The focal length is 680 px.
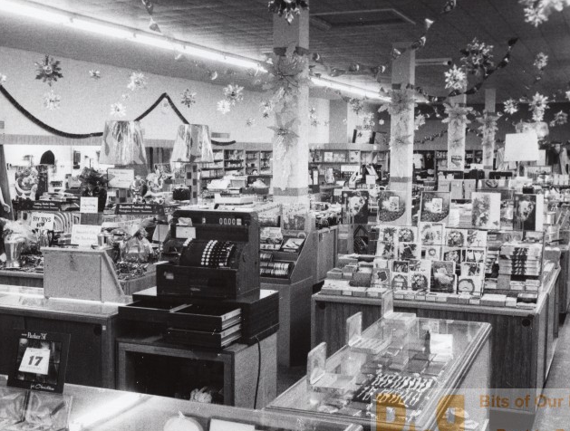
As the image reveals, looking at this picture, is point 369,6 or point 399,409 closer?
point 399,409

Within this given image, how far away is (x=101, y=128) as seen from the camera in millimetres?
15917

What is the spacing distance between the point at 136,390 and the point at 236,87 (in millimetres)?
10964

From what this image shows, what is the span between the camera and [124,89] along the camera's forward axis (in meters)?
16.9

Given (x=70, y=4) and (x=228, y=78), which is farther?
(x=228, y=78)

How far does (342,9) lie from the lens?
34.1 feet

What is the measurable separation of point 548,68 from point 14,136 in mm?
12627

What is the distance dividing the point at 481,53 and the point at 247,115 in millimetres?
13145

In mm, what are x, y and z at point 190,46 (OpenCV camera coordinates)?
(-1927, -3455, 13804)

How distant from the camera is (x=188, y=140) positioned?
7307 millimetres

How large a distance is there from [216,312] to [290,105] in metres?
5.92

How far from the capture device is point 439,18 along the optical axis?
1118 cm

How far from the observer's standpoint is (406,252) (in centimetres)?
550

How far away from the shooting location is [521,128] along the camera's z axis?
19.2 metres

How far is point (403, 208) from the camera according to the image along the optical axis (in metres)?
7.90

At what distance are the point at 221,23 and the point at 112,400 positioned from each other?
32.3ft

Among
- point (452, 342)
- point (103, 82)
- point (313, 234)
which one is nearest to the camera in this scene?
point (452, 342)

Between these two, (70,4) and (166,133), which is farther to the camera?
(166,133)

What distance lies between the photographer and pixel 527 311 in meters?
5.03

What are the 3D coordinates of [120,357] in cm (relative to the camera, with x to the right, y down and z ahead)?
(-99, 85, 410)

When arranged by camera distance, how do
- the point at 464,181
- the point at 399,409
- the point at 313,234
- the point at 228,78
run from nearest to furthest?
the point at 399,409 → the point at 313,234 → the point at 464,181 → the point at 228,78

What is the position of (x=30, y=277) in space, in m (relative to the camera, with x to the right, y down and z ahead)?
(-2.25, 0.55, 5.99)

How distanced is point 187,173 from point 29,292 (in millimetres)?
4687
